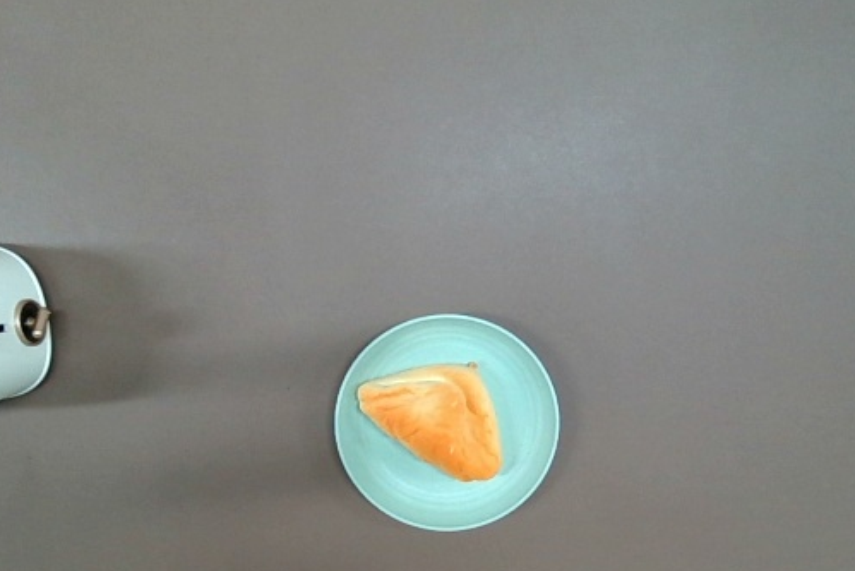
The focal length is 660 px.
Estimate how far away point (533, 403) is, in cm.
59.5
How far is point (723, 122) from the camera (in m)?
0.558
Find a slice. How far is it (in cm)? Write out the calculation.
Position in the image: (436, 408)
Edges: (419, 369), (441, 468)
Span in pixels = √((441 − 419)² + (468 − 369)²) = 101 px
True span ≈ 8.9 cm
Distance from the camera = focal length × true span / span in pixels = 660 × 8.9 / 101 = 58.2 cm
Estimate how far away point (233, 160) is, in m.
0.568
